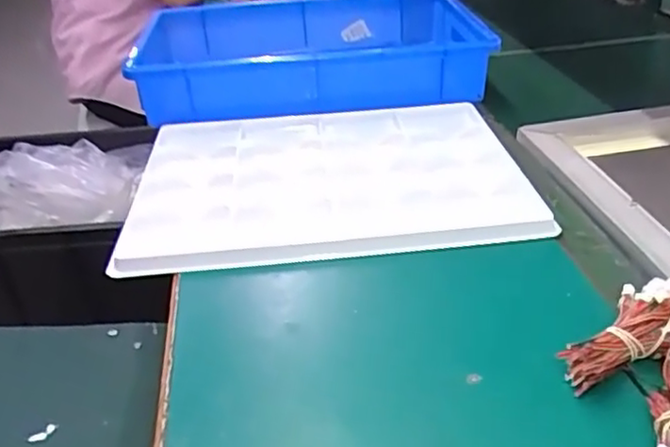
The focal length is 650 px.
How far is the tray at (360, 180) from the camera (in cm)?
63.1
